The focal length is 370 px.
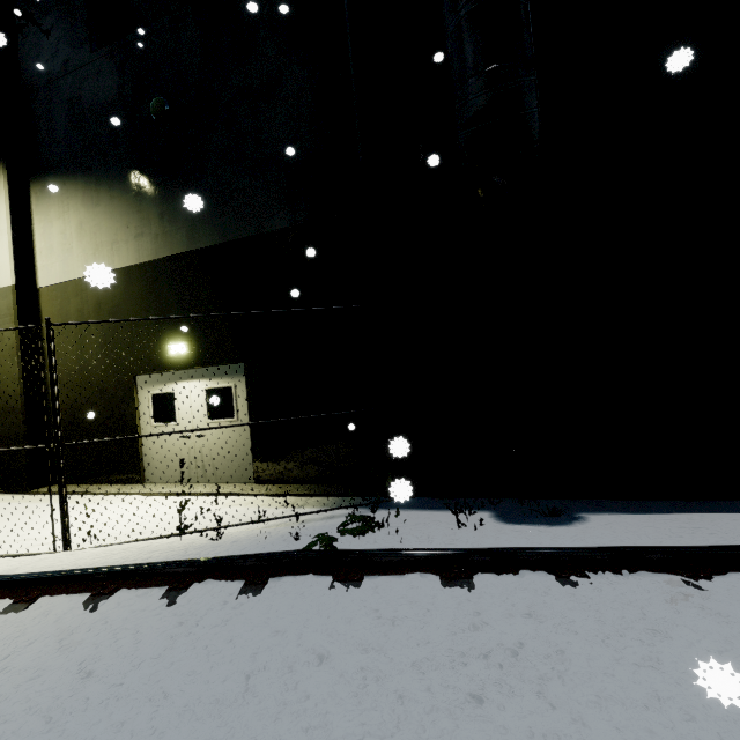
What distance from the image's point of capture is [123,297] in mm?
8531

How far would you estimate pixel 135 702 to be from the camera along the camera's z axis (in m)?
2.14

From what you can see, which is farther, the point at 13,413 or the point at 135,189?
the point at 13,413

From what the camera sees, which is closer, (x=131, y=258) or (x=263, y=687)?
(x=263, y=687)

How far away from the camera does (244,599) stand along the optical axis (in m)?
3.07

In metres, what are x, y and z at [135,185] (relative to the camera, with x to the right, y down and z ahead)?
(-5.30, -4.17, 8.38)

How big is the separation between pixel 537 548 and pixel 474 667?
1.26 meters

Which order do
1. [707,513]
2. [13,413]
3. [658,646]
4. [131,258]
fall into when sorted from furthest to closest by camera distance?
[13,413], [131,258], [707,513], [658,646]

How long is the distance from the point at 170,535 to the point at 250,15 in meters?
9.65

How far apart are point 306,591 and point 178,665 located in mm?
988

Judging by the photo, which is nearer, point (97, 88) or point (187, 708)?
point (187, 708)

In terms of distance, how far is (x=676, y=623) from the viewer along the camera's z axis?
2.36 m

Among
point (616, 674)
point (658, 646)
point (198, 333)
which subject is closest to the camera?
point (616, 674)

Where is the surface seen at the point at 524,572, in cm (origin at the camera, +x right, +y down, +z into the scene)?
(127, 167, 304)

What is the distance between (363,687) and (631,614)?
6.03 feet

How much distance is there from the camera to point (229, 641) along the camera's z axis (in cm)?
256

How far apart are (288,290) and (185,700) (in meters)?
6.16

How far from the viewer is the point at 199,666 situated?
235 cm

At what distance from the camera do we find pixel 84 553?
4641 mm

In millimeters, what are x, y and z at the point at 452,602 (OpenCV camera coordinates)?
(619, 1744, 2770)

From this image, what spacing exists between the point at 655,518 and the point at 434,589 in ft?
9.41

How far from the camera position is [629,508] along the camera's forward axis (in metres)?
4.80

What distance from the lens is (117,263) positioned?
8578mm
